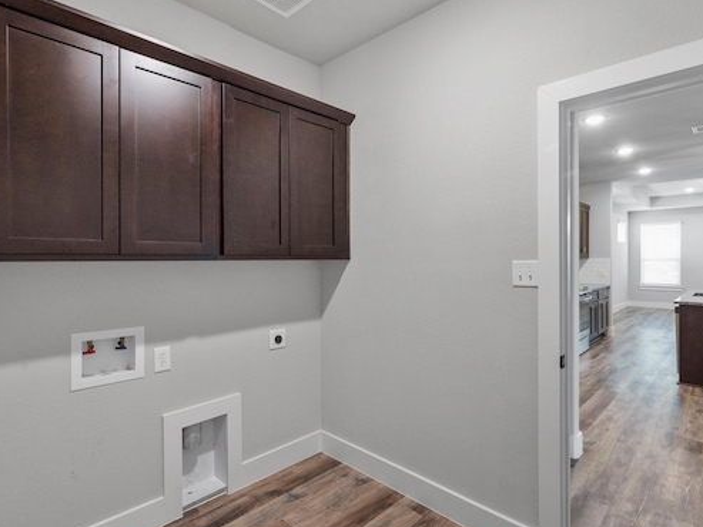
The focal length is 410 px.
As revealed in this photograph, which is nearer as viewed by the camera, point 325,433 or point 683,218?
point 325,433

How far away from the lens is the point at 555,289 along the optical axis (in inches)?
66.5

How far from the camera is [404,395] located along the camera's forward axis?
235 centimetres

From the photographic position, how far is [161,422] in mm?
2122

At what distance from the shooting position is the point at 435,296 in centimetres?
218

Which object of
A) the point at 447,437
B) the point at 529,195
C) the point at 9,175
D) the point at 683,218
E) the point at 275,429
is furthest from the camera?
the point at 683,218

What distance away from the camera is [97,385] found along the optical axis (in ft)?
6.35

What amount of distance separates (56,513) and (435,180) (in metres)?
2.30

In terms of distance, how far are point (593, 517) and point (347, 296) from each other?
181 cm

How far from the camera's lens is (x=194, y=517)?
85.2 inches

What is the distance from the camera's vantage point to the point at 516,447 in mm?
1861

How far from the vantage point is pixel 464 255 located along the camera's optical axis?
2034 millimetres

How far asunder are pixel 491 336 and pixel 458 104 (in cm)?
117

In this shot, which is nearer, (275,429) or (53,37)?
(53,37)

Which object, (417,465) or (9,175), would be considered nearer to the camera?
(9,175)

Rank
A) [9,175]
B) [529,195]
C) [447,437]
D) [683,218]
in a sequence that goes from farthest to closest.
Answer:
[683,218], [447,437], [529,195], [9,175]

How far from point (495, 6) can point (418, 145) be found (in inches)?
28.8

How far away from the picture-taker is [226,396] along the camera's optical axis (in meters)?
2.35

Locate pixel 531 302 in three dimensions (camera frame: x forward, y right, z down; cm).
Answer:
(179, 81, 17)

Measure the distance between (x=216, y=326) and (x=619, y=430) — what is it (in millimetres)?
3132

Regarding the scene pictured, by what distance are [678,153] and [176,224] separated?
571cm

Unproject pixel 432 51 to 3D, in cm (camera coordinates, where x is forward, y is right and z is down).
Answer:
(212, 44, -113)

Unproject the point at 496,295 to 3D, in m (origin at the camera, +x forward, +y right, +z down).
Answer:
(1.92, 0.70, 0.15)
